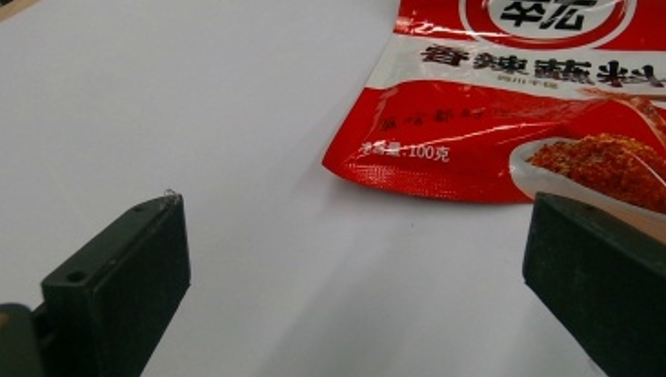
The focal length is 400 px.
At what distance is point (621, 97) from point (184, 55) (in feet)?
0.79

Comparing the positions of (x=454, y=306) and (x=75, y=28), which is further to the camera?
(x=75, y=28)

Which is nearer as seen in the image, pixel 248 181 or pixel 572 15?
pixel 248 181

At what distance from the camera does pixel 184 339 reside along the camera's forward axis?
0.478ft

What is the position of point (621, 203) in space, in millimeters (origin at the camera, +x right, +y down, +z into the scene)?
(102, 5, 145)

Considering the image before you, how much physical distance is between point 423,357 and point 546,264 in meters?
0.06

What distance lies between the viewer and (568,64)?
0.20m

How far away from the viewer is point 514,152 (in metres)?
0.15

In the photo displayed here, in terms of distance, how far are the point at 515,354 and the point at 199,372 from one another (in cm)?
10.9

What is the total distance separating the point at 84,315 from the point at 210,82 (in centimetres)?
19.7

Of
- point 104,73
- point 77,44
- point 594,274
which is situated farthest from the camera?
point 77,44

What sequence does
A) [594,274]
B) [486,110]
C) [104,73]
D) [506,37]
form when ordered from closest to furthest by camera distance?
[594,274], [486,110], [506,37], [104,73]

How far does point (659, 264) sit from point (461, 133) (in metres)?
0.10

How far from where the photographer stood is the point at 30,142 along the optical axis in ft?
0.72

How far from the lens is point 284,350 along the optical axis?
5.52 inches

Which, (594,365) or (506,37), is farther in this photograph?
(506,37)

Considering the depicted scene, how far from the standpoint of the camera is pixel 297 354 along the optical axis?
13.9 centimetres

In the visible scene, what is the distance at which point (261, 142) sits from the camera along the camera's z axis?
201 mm

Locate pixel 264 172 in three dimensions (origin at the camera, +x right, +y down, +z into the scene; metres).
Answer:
(-0.033, -0.008, 0.189)

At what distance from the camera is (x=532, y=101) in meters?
0.17

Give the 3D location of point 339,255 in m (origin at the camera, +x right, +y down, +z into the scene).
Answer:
(0.002, 0.027, 0.160)

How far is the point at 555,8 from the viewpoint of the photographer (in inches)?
9.03

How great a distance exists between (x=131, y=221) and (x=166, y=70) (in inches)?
7.82
